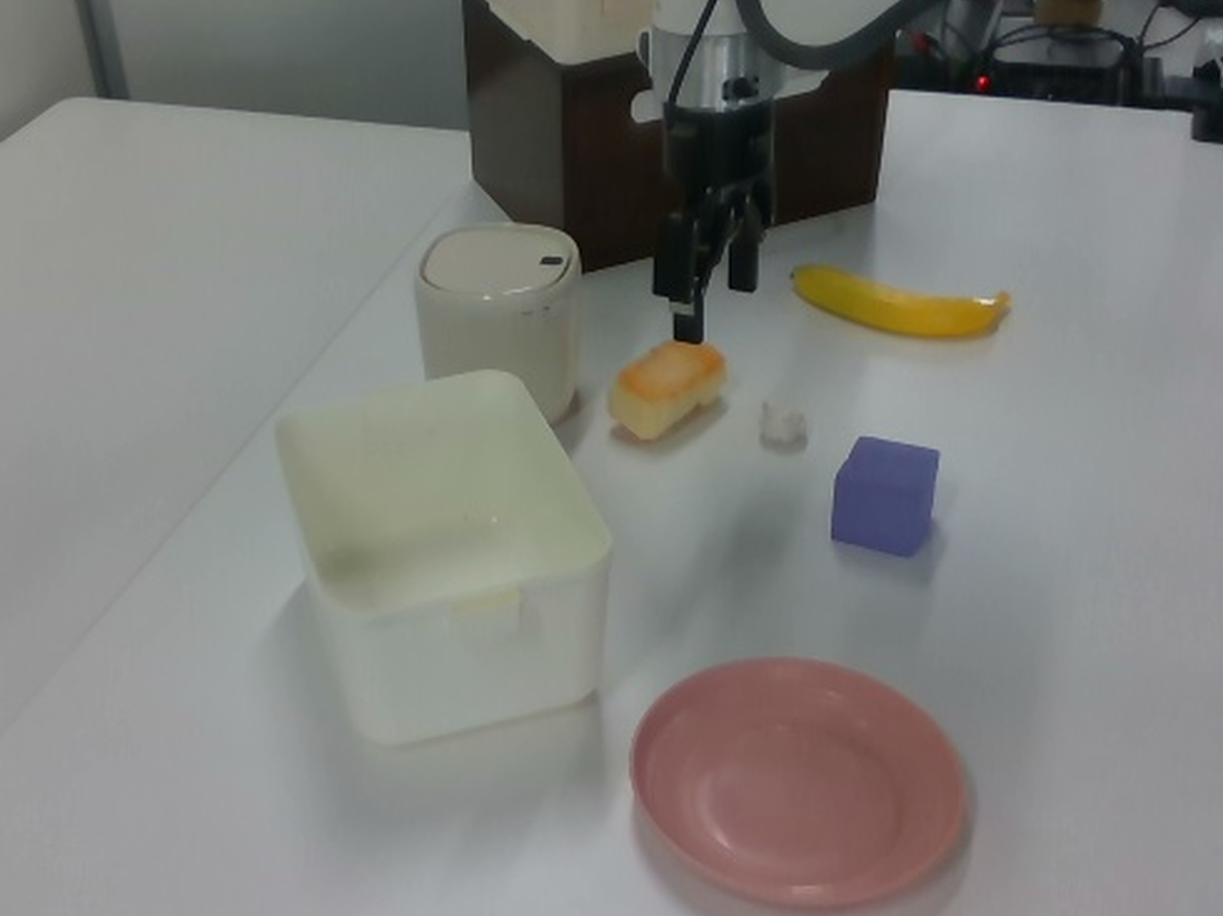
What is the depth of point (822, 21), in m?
0.848
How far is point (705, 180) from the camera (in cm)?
102.7
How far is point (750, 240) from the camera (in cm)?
112.5
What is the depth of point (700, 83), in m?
0.986
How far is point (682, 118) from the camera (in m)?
1.014
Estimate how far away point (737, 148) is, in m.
1.012
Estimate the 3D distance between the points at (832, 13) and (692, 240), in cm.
21.0
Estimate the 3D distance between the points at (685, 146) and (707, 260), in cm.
8.1
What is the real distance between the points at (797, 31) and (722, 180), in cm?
17.5
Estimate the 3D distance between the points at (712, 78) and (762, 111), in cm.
5.2
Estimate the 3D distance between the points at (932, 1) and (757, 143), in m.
0.195
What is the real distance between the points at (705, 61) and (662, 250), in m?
0.128
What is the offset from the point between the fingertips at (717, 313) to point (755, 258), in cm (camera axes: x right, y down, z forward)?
2.9, -4.2, 1.0
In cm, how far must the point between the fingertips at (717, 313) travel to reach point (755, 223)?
7.0
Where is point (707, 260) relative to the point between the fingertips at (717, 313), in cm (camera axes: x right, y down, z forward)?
-1.8, -2.9, -6.8
